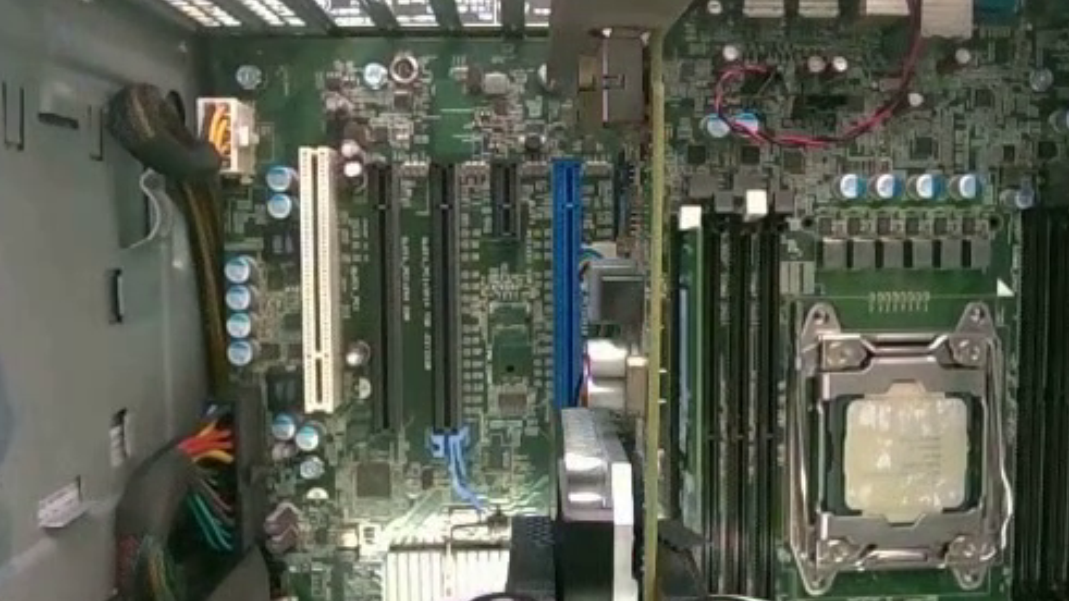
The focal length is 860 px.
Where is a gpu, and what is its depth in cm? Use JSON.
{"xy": [601, 506], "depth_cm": 12.5}
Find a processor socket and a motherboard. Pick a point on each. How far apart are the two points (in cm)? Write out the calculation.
Processor socket: at (906, 451), depth ~ 29.4 cm
Motherboard: at (464, 310), depth ~ 29.1 cm
Gap in the image plane ~ 15.9 cm
Depth gap = 29.4 - 29.1 = 0.3 cm
Distance = sqrt(gap in the image plane**2 + depth gap**2) = sqrt(15.9**2 + 0.3**2) = 15.9 cm
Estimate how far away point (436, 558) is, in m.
0.293
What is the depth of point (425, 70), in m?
0.287
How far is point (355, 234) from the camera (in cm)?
28.7
